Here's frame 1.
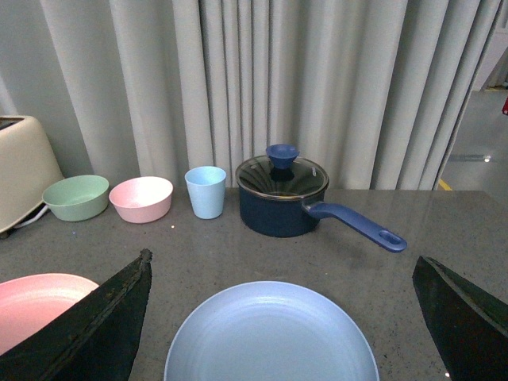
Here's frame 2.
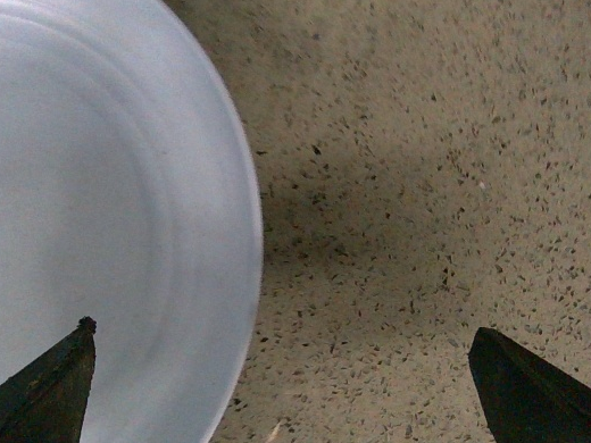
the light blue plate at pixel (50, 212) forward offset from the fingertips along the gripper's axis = 5.1 centimetres.
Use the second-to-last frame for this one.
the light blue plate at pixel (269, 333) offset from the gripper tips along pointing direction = 16.9 centimetres.
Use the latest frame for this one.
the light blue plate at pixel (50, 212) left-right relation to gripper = Left.
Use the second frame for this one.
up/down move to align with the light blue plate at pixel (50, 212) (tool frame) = Up by 0.6 centimetres.
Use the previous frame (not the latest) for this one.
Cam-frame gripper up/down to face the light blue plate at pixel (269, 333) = Down.
